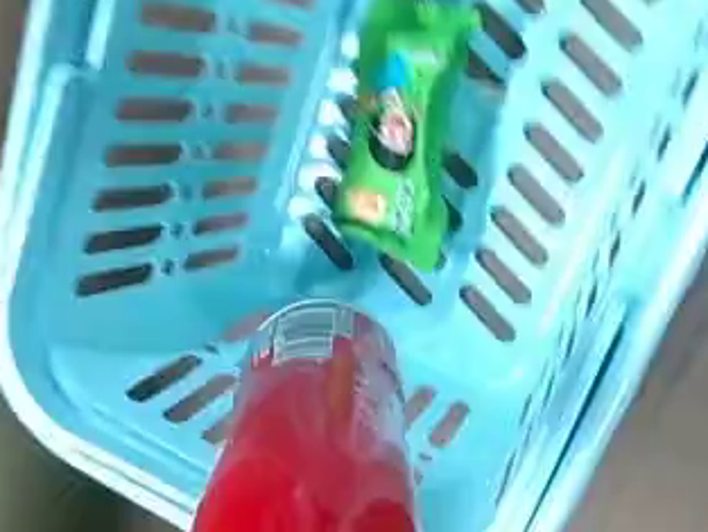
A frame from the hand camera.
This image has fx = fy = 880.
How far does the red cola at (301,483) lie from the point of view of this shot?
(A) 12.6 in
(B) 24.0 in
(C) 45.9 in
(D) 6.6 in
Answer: (D)
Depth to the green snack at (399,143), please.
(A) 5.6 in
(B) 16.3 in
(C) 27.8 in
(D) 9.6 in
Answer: (B)
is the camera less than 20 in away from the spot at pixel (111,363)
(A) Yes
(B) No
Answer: (A)
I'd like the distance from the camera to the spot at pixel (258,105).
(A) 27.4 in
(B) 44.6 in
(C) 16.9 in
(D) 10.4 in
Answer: (C)
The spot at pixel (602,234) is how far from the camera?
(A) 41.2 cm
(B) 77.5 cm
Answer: (A)
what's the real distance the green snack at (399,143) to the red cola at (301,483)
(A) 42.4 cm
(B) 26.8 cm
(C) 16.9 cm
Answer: (B)
